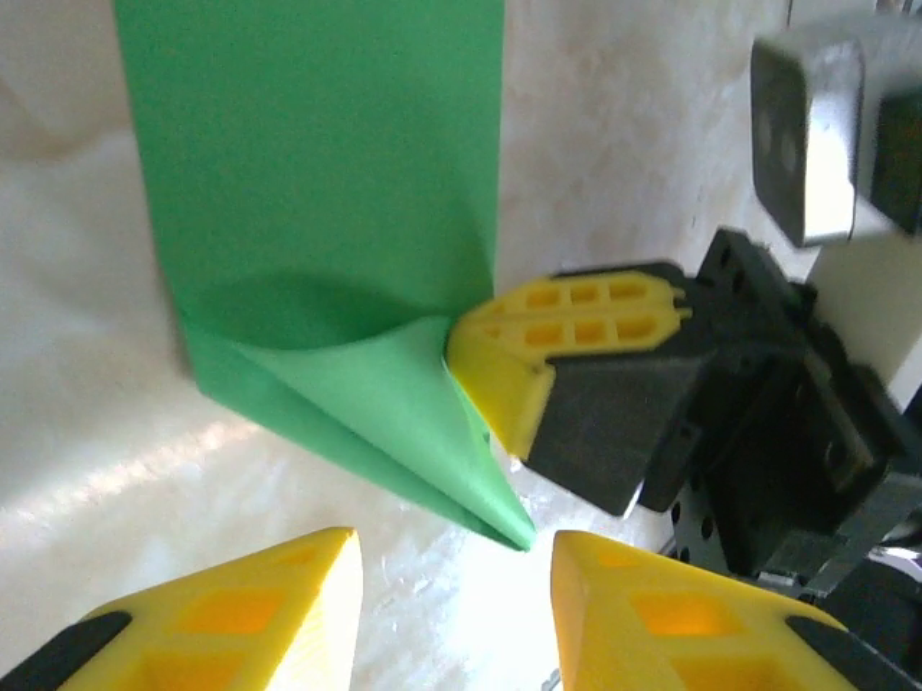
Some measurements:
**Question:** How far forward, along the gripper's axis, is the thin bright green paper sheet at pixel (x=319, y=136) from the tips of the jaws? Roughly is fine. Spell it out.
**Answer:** six centimetres

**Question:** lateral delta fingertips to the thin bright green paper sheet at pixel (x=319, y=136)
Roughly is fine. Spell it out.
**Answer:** three centimetres to the left

